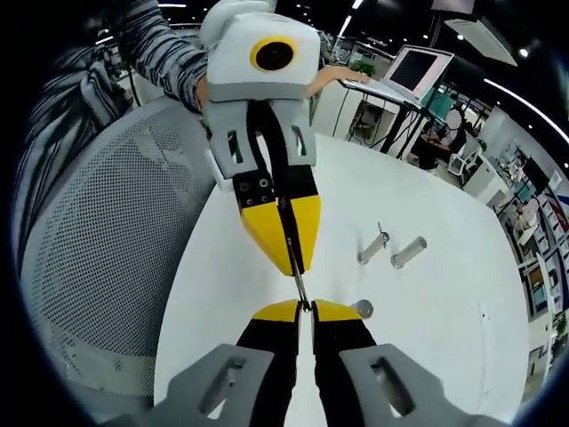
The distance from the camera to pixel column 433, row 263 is 0.276 m.
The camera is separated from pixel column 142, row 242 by 0.170 m.
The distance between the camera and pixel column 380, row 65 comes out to 2.179 m.
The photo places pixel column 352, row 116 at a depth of 1.635 m.
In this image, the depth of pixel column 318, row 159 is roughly 0.387 m.
